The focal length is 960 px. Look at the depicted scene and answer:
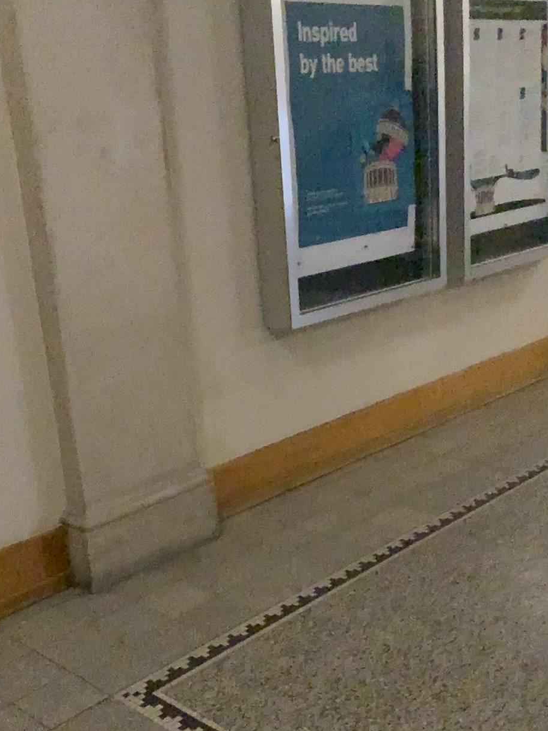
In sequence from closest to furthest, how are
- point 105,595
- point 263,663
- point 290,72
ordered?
point 263,663 → point 105,595 → point 290,72

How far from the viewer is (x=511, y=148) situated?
16.5 feet

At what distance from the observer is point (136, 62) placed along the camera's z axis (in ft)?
10.6

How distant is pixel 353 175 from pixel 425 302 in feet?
2.80

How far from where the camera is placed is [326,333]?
14.1 ft

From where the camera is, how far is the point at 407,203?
4439 mm

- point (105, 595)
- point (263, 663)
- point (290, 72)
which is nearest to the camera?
point (263, 663)

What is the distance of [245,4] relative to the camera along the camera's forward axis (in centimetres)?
360

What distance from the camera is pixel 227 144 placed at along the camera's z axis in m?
3.71

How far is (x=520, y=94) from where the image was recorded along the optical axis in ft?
16.6

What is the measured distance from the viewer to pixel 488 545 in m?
3.42

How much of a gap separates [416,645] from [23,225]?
180cm

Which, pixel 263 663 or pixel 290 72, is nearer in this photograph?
pixel 263 663

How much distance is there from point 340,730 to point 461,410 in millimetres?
2727

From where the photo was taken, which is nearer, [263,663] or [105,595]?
[263,663]

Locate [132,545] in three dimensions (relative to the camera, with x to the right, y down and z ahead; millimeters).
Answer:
(-510, 650, 3397)

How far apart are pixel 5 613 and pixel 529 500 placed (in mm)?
2041

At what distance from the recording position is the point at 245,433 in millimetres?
3964

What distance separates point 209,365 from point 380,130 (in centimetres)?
133

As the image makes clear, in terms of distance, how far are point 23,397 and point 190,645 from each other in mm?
994

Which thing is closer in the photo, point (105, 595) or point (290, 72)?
point (105, 595)

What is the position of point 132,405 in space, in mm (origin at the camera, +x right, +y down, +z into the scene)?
(-503, 144, 3372)

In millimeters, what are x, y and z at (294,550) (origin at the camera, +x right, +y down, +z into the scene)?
(76, 681, 3491)
